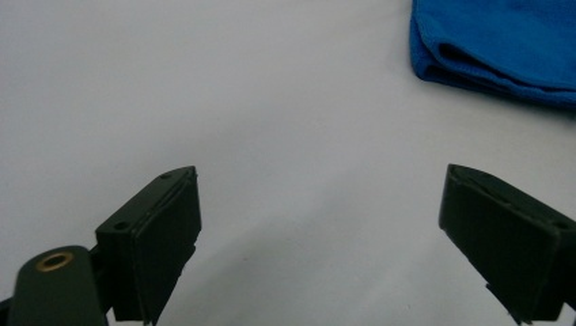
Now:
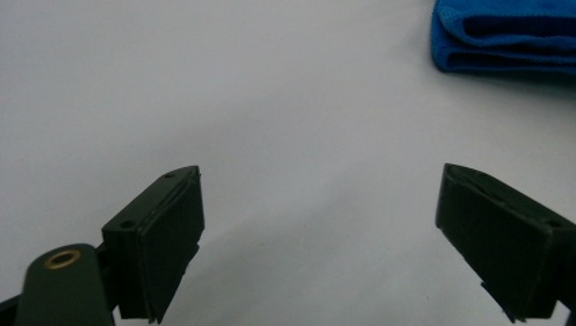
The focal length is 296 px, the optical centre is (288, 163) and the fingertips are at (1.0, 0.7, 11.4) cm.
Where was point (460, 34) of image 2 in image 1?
[436, 55]
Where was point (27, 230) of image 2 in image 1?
[22, 237]
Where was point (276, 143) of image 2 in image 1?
[268, 151]
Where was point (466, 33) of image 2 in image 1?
[441, 55]
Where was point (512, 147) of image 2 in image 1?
[493, 151]
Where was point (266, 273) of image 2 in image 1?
[264, 279]
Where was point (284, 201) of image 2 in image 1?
[279, 208]
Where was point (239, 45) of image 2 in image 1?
[229, 57]
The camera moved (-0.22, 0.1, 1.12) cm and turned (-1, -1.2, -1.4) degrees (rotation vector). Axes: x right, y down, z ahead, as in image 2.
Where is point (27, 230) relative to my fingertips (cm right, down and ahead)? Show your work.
In image 1: (22, 237)
Lens distortion: small
Without the rotation = (22, 237) rotated by (1, 1.2, 1.4) degrees = (32, 224)
Disparity in y = 224 - 230 = -6 px, too small to triangulate
Depth by eye: about 12.2 cm
Right of the camera = (x - centre x) * depth / focal length = (27 - 288) * 12.2 / 296 = -10.8 cm
Down from the camera = (y - centre y) * depth / focal length = (230 - 163) * 12.2 / 296 = 2.8 cm
From the fingertips = (right, down, depth) - fingertips = (-10.8, 2.8, 12.2) - (1.0, 0.7, 11.4) = (-11.8, 2.1, 0.8) cm
If I closed now, would that point be between the fingertips? no
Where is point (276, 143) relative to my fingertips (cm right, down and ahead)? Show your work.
In image 1: (268, 151)
Lens distortion: small
Without the rotation = (268, 151) rotated by (1, 1.2, 1.4) degrees = (275, 145)
Disparity in y = 145 - 143 = 2 px, too small to triangulate
Depth by eye: about 16.2 cm
Right of the camera = (x - centre x) * depth / focal length = (276 - 288) * 16.2 / 296 = -0.7 cm
Down from the camera = (y - centre y) * depth / focal length = (143 - 163) * 16.2 / 296 = -1.1 cm
From the fingertips = (right, down, depth) - fingertips = (-0.7, -1.1, 16.2) - (1.0, 0.7, 11.4) = (-1.7, -1.8, 4.8) cm
If I closed now, would that point be between the fingertips? no
